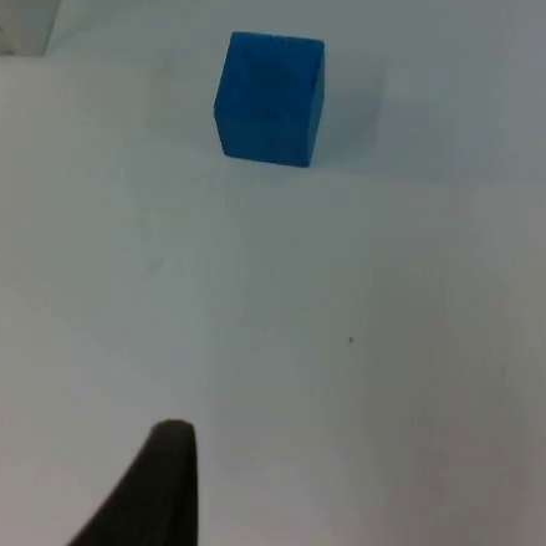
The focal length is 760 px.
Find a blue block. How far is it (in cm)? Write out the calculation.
Pixel: (270, 97)
Edges: (260, 161), (278, 36)
Apparent size = √((278 - 260)² + (161 - 36)²) = 126 px
True size ≈ 6.7 cm
Distance from the camera = focal length × true size / apparent size = 760 × 6.7 / 126 = 40.4 cm
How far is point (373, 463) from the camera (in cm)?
36.4
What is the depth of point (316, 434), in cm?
37.2
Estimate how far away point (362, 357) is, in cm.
38.3
